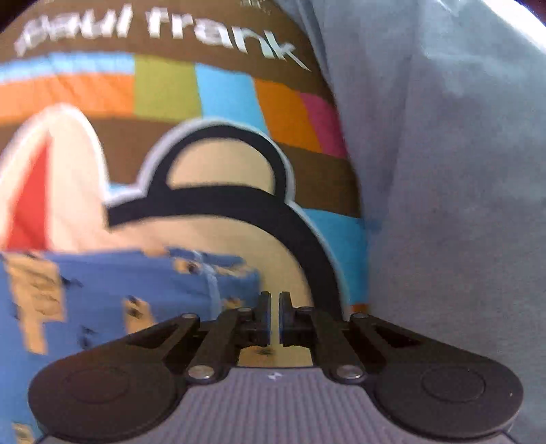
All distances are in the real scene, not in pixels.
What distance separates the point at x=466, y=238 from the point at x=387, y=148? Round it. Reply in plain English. Straight line: 10 cm.
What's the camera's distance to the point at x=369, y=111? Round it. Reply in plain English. It's about 19 cm away.
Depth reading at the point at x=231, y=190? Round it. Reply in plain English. About 20 cm.
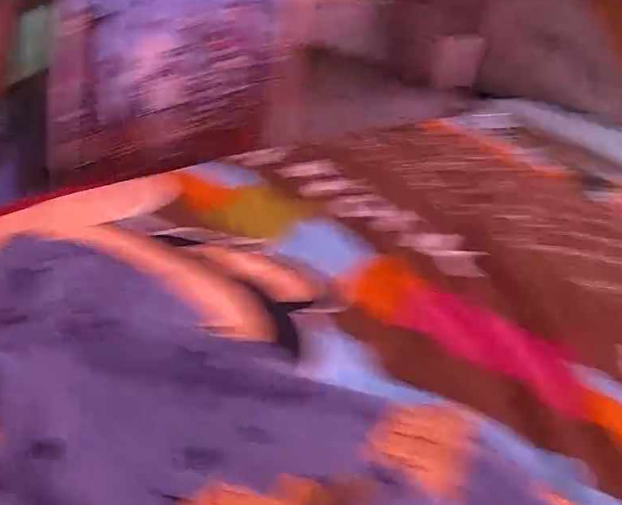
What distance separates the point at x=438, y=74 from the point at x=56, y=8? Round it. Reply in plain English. Straight line: 85 cm.
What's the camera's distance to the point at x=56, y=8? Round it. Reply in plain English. It's about 80 cm away.
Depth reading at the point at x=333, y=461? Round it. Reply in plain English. About 26 cm.
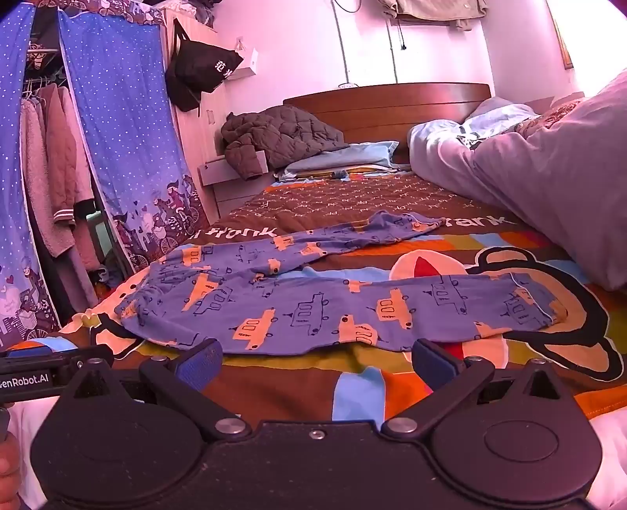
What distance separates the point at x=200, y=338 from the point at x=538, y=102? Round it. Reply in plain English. Straight line: 181 cm.
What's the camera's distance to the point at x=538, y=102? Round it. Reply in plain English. It's about 104 cm away.
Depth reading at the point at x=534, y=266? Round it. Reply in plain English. About 39 cm.
